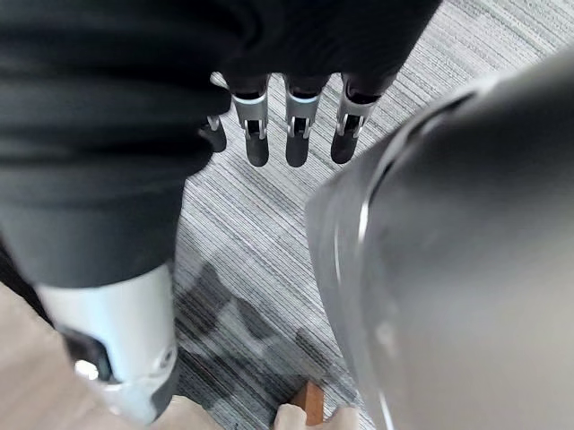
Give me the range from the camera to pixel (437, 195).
9.6 centimeters
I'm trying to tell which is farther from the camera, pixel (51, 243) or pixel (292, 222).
Pixel (292, 222)
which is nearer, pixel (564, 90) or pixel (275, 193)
Pixel (564, 90)
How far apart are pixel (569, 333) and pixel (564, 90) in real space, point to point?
7.2 centimeters
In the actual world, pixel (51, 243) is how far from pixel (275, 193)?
49.6 centimeters
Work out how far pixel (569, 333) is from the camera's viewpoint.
6.8 centimeters
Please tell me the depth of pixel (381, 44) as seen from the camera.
7.1 centimeters
